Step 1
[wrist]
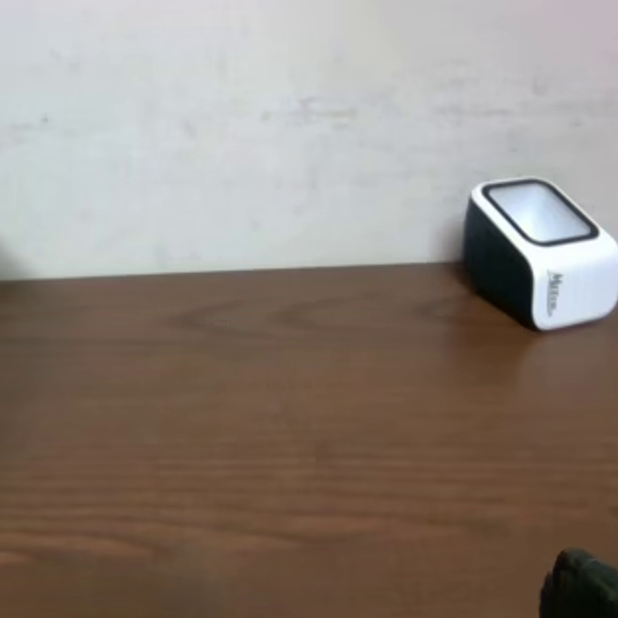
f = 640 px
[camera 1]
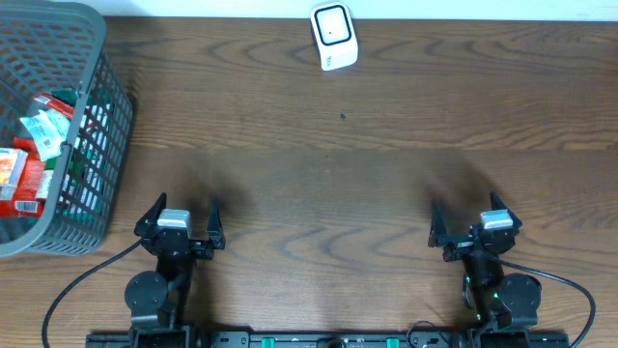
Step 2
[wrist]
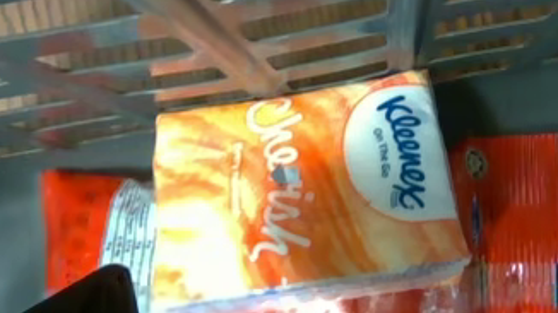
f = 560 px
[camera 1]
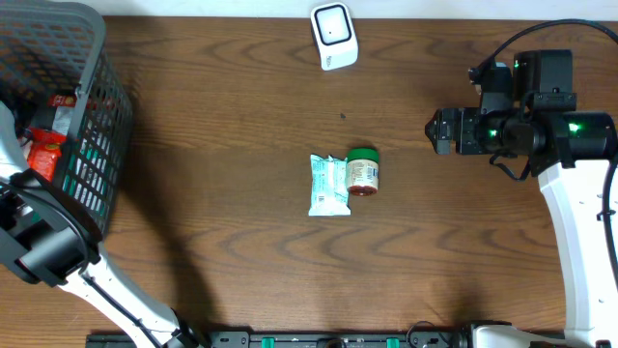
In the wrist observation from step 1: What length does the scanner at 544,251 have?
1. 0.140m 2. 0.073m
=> 1. 0.140m
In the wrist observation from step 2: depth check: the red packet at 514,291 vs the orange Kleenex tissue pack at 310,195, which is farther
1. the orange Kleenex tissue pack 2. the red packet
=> 2. the red packet
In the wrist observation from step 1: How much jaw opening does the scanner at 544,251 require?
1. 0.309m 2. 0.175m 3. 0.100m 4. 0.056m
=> 3. 0.100m
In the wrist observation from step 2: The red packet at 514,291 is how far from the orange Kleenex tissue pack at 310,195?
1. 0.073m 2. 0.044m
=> 1. 0.073m
